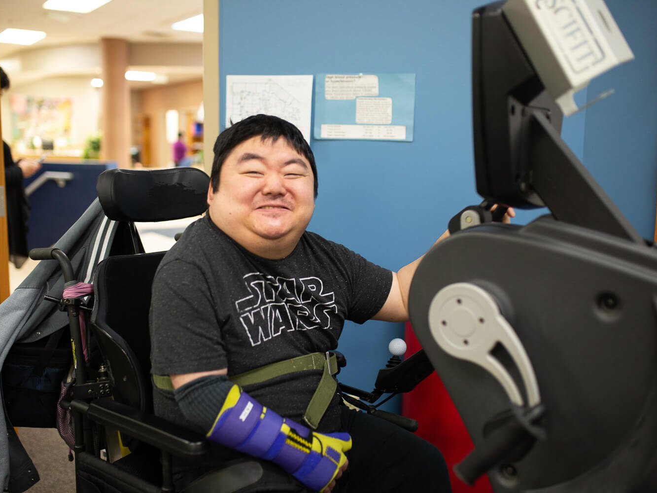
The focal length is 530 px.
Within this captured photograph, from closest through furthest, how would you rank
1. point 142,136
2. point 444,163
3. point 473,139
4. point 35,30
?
point 473,139 → point 444,163 → point 35,30 → point 142,136

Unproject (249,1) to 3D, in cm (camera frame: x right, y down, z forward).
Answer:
(-28, -85, 185)

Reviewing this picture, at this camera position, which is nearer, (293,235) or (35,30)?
(293,235)

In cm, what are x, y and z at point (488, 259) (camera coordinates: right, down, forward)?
(20, 2, 68)

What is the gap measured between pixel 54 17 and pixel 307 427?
850 centimetres

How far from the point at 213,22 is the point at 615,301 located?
1.69 meters

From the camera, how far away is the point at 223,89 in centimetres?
190

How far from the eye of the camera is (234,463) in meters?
0.96

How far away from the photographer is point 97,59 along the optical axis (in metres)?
10.5

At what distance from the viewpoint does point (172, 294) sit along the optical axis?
3.23 feet

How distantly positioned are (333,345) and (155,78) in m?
15.0

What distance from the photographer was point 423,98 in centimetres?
182

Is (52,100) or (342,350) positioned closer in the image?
(342,350)

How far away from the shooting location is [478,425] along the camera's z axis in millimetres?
733

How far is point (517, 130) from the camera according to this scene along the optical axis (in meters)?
0.72

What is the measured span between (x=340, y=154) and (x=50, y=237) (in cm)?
446

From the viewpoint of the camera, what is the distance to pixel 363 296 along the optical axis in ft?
4.21

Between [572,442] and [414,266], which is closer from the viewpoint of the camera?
[572,442]

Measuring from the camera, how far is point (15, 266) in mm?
4361

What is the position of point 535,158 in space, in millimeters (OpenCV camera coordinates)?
(283, -120, 736)

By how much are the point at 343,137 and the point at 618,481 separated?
144cm

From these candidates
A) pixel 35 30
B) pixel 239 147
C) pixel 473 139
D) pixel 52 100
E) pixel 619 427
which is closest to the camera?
pixel 619 427

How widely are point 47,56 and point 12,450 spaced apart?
11388 mm
